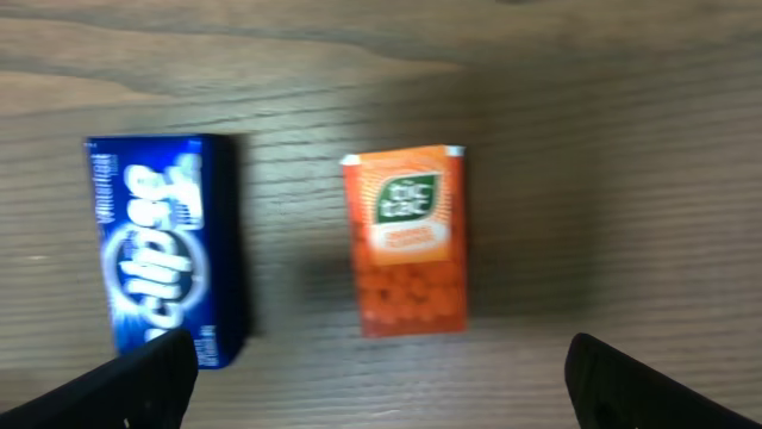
**Question:** What's the actual width across the orange candy box at x=407, y=256?
A) 7.4 cm B) 3.8 cm
**Answer:** B)

**Question:** Distance from the orange candy box at x=407, y=256 to the blue candy box at x=167, y=262?
A) 7.6 cm B) 10.7 cm
**Answer:** A)

**Question:** How far is the orange candy box at x=407, y=256 from me, looking through this camera?
A) 2.1 cm B) 3.8 cm C) 7.0 cm D) 12.8 cm
**Answer:** D)

**Question:** Tell me the distance from the viewpoint to the blue candy box at x=167, y=262.
A) 12.0 cm B) 7.5 cm
**Answer:** A)

**Question:** Compute the real length of the orange candy box at x=407, y=256.
A) 12.1 cm B) 6.4 cm
**Answer:** B)

